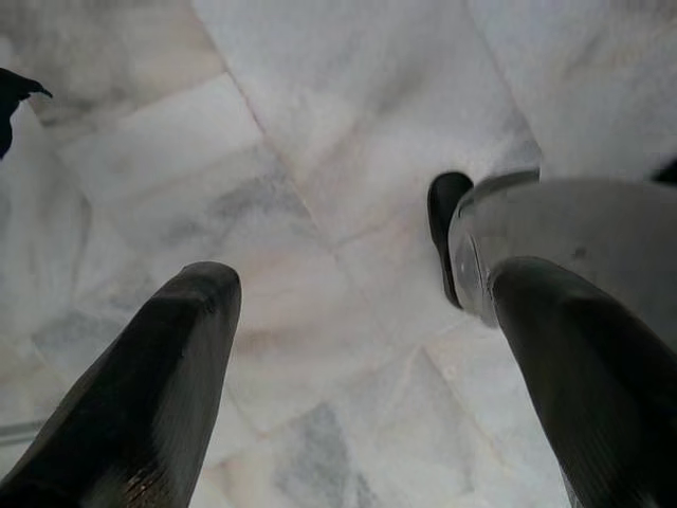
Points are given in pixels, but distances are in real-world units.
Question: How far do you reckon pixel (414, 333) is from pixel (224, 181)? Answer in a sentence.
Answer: As the crow flies, pixel (414, 333) to pixel (224, 181) is 35.8 cm.

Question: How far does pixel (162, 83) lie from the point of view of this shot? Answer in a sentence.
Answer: The depth of pixel (162, 83) is 62.0 cm.

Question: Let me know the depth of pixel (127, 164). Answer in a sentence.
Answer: The depth at pixel (127, 164) is 64.7 cm.

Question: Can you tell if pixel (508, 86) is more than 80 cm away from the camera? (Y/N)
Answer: N

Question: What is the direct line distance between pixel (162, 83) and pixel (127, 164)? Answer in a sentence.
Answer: In the real scene, pixel (162, 83) and pixel (127, 164) are separated by 13.2 cm, point to point.

